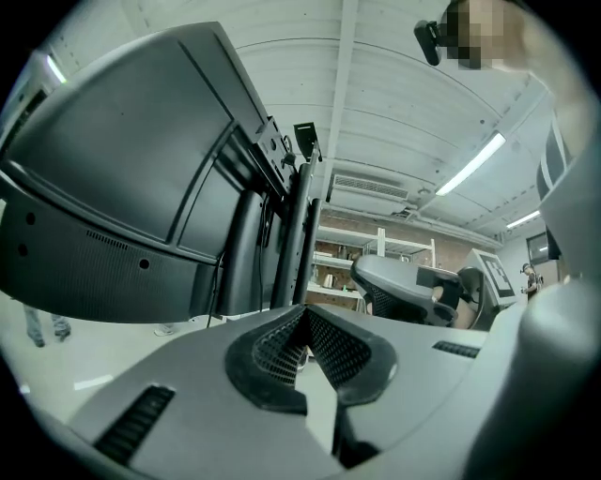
The surface at (419, 256) is how far from the camera, in m?
=> About 2.22 m.
Quick one: depth of the surface at (364, 232), in m?
=> About 2.65 m.
Which is at less depth: the surface at (408, 157) or the surface at (431, 246)?
=> The surface at (408, 157).
the camera and the surface at (403, 244) more than 0.8 m apart?
=> Yes.
Give me the depth of the surface at (413, 292). (Unit: m)
=> About 0.09 m.
How distant is the surface at (431, 246) from the surface at (413, 292), in m?
=> About 2.70 m.
camera to the surface at (382, 176) distance pls
(Unit: m)
=> About 2.00 m.
How far does the surface at (403, 244) sit from the surface at (382, 176), in m?
=> About 1.12 m.
